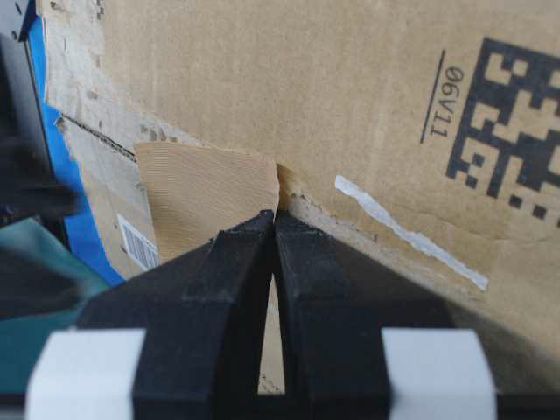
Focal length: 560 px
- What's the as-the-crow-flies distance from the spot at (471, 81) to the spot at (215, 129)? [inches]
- roughly 3 inches
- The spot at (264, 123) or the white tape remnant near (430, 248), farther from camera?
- the spot at (264, 123)
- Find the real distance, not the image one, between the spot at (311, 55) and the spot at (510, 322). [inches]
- roughly 2 inches
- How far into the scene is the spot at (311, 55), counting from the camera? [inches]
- roughly 4 inches
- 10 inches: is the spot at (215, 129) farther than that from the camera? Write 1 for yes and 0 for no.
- 0
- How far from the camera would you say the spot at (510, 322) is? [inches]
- roughly 3 inches
